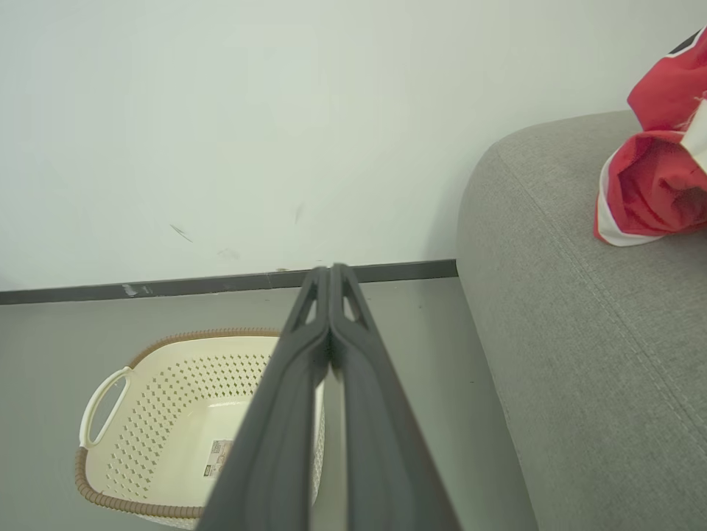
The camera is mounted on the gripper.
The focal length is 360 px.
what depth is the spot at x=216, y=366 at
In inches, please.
I'd say 21.9 inches.
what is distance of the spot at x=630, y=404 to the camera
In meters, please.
I'd say 0.238 meters.
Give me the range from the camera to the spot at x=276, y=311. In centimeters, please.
Maybe 75.8 centimeters.
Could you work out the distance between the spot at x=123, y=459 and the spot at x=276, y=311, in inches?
It's about 14.9 inches.
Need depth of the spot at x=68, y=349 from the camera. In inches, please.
Looks like 28.8 inches.
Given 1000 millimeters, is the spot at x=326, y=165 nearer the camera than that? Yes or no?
Yes.
